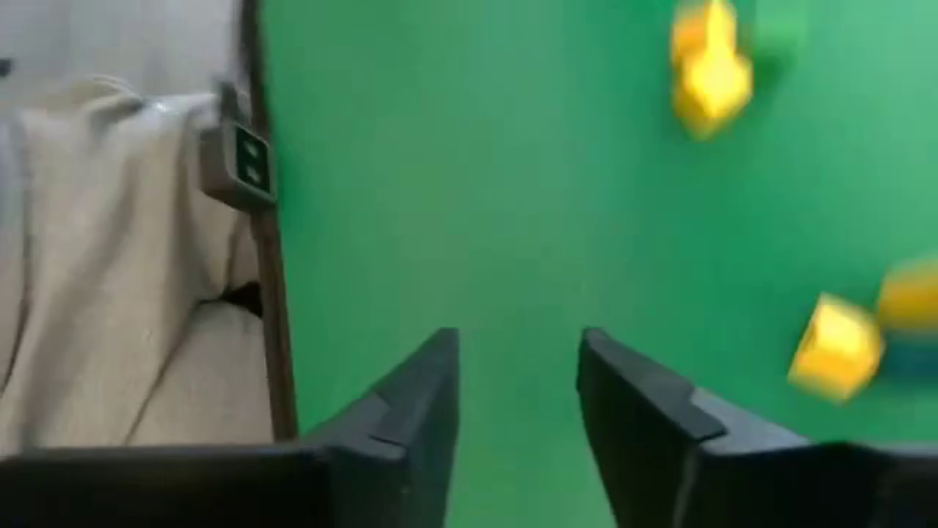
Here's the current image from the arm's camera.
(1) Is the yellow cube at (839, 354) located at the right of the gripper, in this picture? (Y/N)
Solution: Y
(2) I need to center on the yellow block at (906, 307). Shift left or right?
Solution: Right.
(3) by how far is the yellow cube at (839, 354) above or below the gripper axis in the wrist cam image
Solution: Should be 2.9 in down.
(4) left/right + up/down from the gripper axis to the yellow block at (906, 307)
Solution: It's 8.3 in right and 2.0 in down.
